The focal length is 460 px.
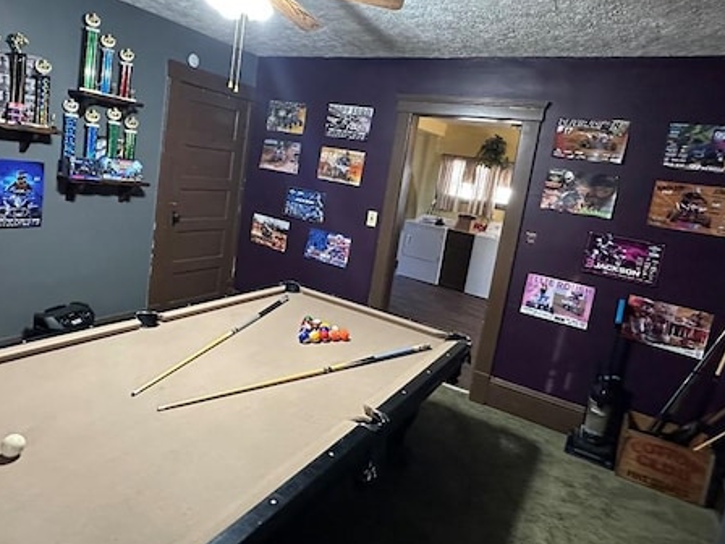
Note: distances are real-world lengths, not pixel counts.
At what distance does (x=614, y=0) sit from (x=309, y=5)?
151cm

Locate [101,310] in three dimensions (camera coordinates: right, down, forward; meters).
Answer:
(-1.93, 0.27, 3.28)

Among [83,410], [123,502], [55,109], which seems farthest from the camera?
[55,109]

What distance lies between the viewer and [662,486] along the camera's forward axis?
2.74 metres

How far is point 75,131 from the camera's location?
2.74 metres

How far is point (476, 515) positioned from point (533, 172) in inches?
81.6

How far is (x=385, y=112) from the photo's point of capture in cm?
351

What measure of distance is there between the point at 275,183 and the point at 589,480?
3052 millimetres

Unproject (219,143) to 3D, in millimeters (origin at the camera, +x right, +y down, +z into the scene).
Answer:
(-1235, -1110, 3765)

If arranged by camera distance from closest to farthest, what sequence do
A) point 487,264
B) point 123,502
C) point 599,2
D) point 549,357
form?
point 123,502 → point 599,2 → point 549,357 → point 487,264

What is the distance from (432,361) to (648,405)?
1.78 metres

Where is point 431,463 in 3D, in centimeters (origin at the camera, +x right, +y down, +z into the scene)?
(35, 101, 260)

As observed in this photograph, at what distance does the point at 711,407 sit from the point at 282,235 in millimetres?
3152

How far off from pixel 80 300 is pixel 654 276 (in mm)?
3722

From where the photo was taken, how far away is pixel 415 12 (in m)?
2.38

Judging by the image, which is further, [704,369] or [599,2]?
[704,369]

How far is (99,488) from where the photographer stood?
3.48 feet

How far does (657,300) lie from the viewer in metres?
2.92

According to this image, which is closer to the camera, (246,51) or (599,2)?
(599,2)

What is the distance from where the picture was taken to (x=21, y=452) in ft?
3.60

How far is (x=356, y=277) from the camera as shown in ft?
12.5

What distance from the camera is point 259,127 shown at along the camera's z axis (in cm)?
399
